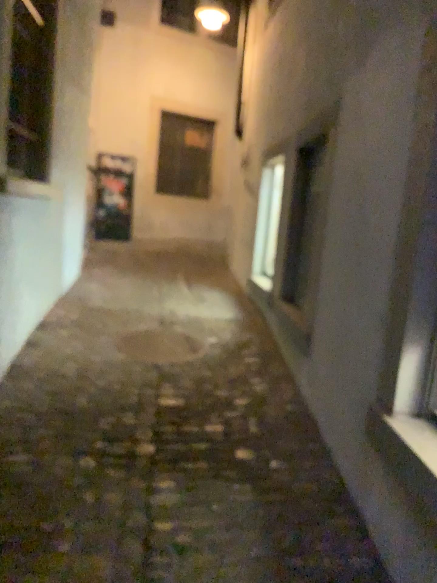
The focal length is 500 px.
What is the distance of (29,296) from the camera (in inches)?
134

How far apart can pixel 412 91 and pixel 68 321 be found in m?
3.10

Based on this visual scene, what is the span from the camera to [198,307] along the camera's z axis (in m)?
4.85

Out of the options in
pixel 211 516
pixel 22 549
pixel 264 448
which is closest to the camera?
pixel 22 549

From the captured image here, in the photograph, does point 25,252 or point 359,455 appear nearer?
point 359,455

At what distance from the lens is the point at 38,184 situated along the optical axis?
3393 mm

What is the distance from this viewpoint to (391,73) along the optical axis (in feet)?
6.36

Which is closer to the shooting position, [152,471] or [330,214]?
[152,471]

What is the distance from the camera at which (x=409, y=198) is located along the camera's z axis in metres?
1.69

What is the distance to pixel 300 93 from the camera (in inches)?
149

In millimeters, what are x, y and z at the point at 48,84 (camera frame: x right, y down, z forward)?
(-1340, -1583, 3920)

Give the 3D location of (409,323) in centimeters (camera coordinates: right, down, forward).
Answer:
(64, 13, 166)

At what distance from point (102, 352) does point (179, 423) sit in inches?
43.5

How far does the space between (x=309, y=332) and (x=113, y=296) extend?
8.23 feet

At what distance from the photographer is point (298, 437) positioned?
2.50 meters

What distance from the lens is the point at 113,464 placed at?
2.14 m

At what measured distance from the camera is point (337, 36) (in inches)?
112

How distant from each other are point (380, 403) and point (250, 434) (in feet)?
2.90

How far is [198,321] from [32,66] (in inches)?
93.1

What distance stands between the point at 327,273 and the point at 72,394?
1557 millimetres

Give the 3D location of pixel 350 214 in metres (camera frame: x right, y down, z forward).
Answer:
(0.62, -0.33, 2.33)

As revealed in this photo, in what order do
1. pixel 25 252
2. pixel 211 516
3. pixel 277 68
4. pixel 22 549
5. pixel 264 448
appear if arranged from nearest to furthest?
1. pixel 22 549
2. pixel 211 516
3. pixel 264 448
4. pixel 25 252
5. pixel 277 68

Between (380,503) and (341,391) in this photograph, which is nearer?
(380,503)
